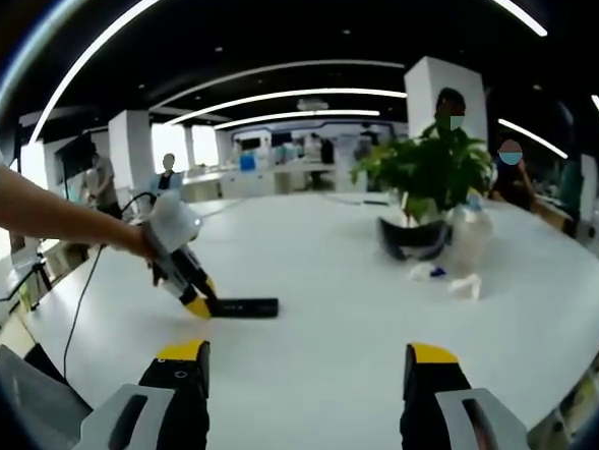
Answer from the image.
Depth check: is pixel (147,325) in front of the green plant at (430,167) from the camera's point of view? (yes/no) Yes.
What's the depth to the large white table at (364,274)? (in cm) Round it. Roughly 41 centimetres from the viewpoint.
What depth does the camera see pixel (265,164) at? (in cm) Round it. Roughly 327 centimetres.
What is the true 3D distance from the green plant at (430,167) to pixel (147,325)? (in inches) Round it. About 26 inches.
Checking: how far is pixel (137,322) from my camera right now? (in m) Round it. It's roughly 0.29 metres from the lens.
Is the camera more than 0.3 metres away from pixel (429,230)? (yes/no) Yes.
